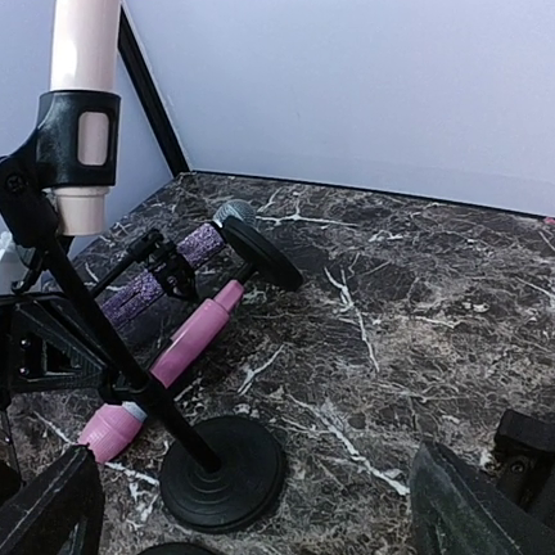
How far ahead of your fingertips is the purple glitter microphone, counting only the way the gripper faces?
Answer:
~0.421 metres.
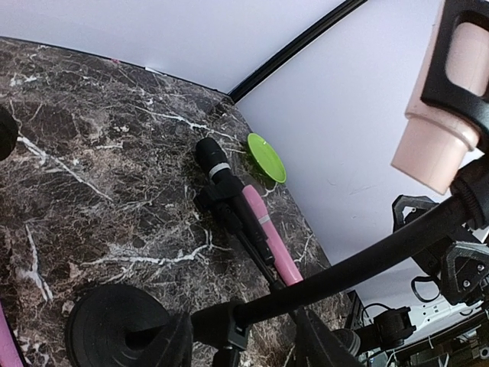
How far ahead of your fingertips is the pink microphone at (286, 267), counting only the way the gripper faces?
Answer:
~0.277 metres.
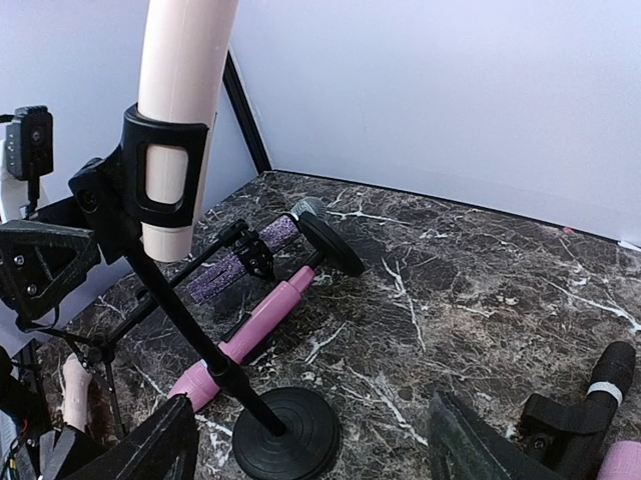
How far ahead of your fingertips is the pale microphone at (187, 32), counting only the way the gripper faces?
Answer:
~0.058 metres.
